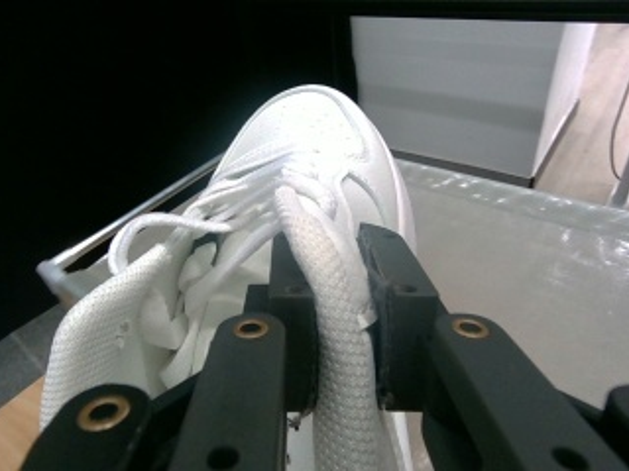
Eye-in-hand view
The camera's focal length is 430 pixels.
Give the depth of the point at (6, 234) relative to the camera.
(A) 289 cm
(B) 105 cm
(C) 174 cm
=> B
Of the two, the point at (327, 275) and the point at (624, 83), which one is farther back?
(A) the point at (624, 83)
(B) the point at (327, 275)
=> A
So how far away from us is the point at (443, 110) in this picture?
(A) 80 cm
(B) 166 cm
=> B
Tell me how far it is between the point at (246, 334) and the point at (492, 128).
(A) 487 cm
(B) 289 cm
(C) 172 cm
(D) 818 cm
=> C
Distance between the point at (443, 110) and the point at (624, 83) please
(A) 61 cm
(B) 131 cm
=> B
